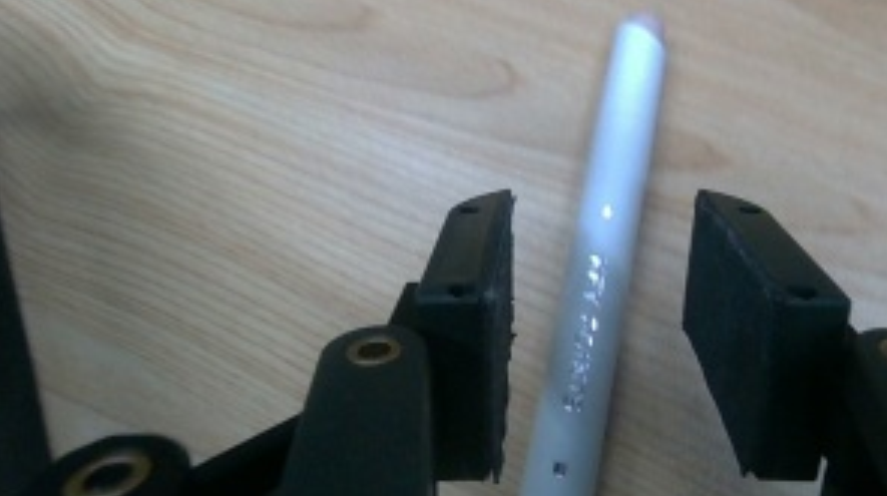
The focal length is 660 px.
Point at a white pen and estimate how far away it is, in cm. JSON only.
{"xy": [563, 467], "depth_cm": 10.7}
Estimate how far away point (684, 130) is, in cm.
14.7
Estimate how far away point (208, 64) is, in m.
0.158
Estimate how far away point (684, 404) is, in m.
0.122
